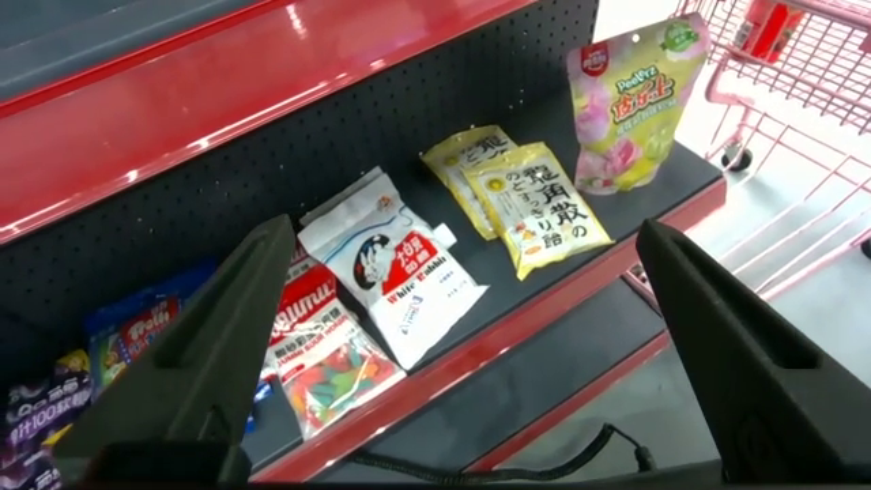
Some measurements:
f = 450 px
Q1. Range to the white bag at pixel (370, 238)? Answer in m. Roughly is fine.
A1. I'd say 0.55 metres.

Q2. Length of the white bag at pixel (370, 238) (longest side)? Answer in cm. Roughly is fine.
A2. Looks like 21 centimetres.

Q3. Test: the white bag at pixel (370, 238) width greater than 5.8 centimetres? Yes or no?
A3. Yes.

